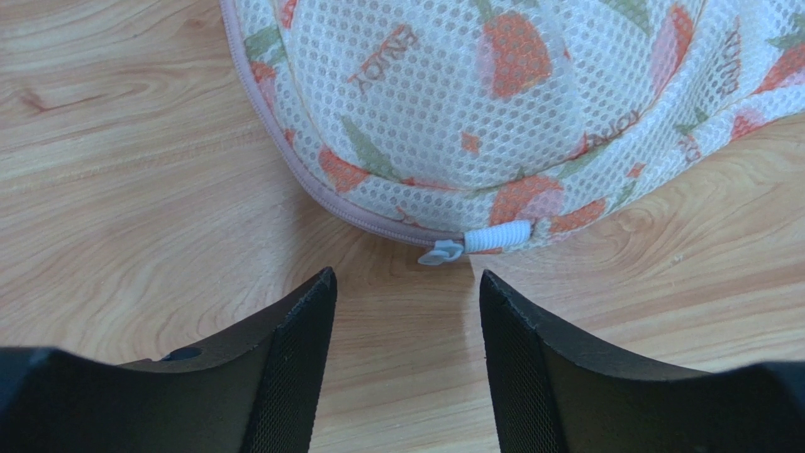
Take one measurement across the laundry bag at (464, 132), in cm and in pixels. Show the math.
True size ≈ 17.2 cm
Opposite edges: (270, 132), (748, 132)
Apparent size = 748 − 270 = 478 px
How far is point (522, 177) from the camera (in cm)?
12.6
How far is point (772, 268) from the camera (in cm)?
17.1
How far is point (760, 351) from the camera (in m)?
0.176
